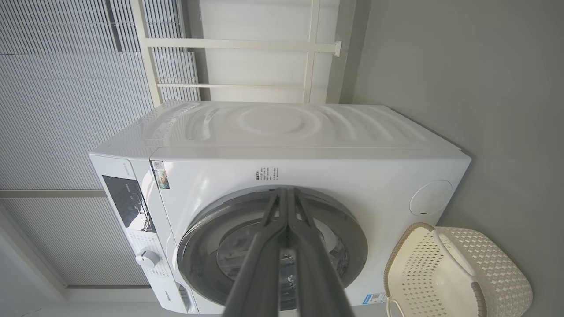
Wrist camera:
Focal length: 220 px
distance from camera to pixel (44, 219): 1659 mm
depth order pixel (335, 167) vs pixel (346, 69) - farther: Pixel (346, 69)
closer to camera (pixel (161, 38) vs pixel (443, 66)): Pixel (443, 66)
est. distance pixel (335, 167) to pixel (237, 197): 214 mm
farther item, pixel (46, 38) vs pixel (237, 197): Pixel (46, 38)
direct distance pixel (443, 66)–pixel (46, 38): 1914 mm
